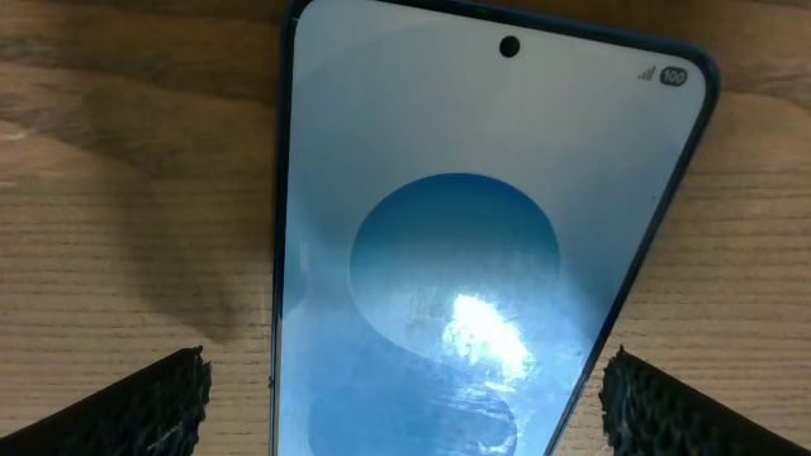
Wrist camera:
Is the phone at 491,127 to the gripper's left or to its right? right
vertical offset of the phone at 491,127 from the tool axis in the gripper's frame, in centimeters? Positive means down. -5.6
